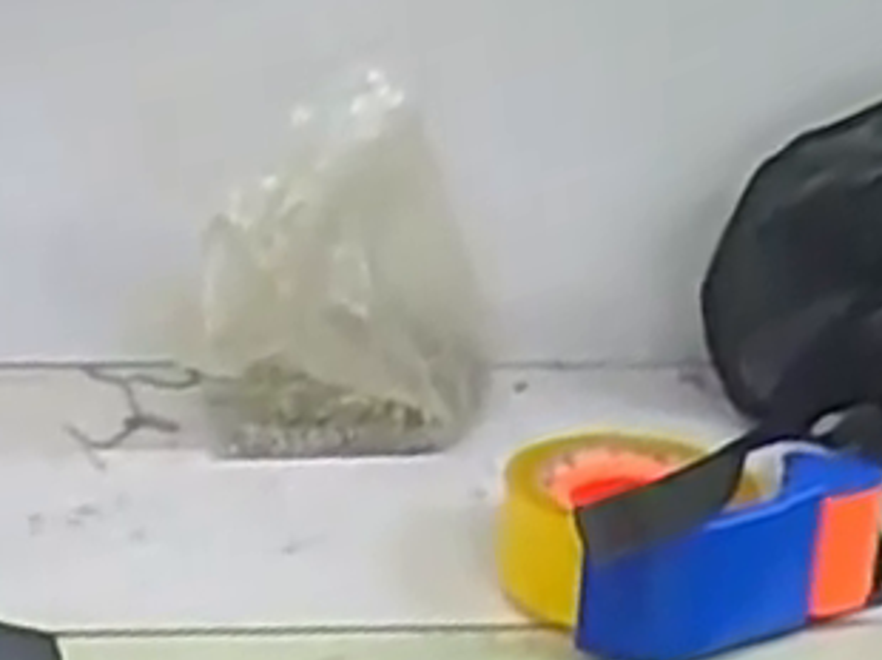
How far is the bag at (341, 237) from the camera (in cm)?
87.1
